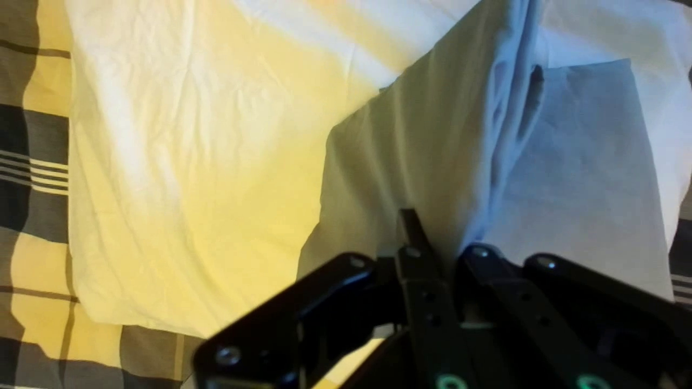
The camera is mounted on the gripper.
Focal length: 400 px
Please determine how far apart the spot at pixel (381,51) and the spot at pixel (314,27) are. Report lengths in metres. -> Approximately 0.070 m
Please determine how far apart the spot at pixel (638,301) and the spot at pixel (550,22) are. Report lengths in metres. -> Approximately 0.353 m
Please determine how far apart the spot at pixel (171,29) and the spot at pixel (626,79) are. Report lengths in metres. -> Approximately 0.419 m
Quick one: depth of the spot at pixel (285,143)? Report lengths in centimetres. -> Approximately 39.0 cm
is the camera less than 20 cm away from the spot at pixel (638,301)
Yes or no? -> Yes
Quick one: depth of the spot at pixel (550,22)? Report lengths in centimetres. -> Approximately 37.5 cm
